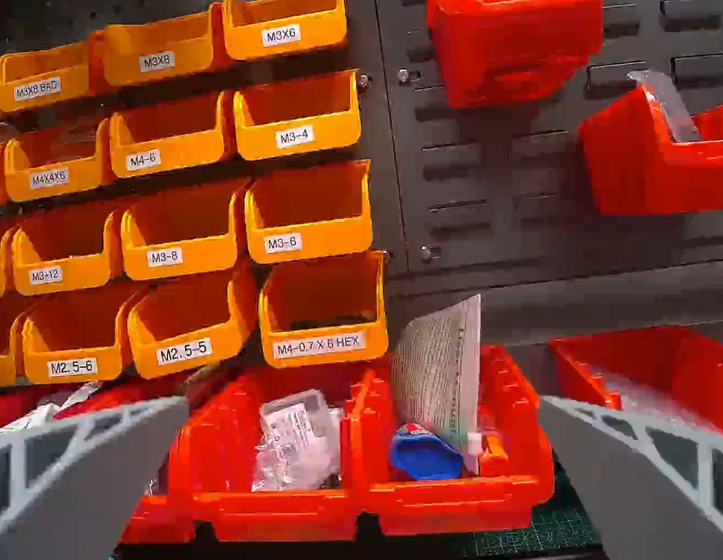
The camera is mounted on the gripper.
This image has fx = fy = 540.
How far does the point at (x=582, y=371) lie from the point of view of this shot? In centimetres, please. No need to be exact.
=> 33cm
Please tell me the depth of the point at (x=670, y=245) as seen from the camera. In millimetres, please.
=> 430mm
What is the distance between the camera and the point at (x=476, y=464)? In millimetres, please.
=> 298mm
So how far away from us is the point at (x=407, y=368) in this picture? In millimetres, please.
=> 395mm
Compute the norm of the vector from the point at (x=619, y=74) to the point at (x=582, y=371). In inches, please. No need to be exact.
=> 10in
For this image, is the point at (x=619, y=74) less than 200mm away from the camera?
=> No
